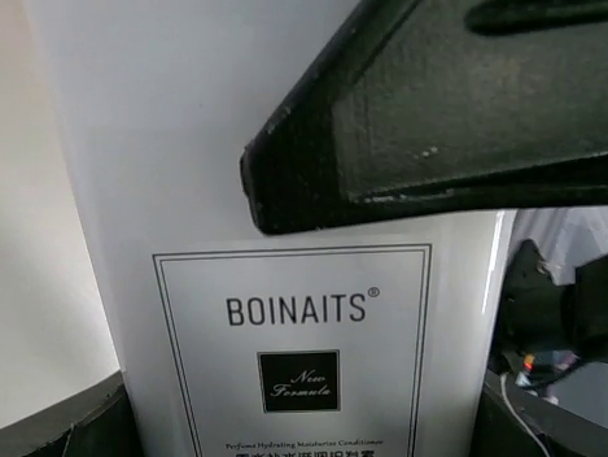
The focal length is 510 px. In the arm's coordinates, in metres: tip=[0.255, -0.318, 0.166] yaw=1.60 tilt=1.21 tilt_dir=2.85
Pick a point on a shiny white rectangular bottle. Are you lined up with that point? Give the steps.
Shiny white rectangular bottle: pixel (305, 369)
Going straight down, the gripper lands at: (126, 381)
Gap right in the image ~ -0.035 m (measured in the arm's xy plane; from this camera angle, the point appears right of the landing spot)
Gap up in the image ~ -0.007 m (measured in the arm's xy plane; from this camera angle, the point appears above the landing spot)
Image right, in the arm's axes = (cos(yaw), sin(yaw)) = (cos(1.60), sin(1.60)) = (-0.029, 1.000)
Image up, in the arm's axes = (-sin(yaw), cos(yaw)) = (-1.000, -0.029)
Move = gap right * image right + gap up * image up = -0.035 * (-0.029, 1.000) + (-0.007) * (-1.000, -0.029) = (0.008, -0.035) m
New position = tip + move = (0.255, -0.318) + (0.008, -0.035) = (0.263, -0.353) m
Length of the move = sqrt(0.008**2 + (-0.035)**2) = 0.036 m
Lined up (within 0.02 m)? 0.036 >= 0.02, so no
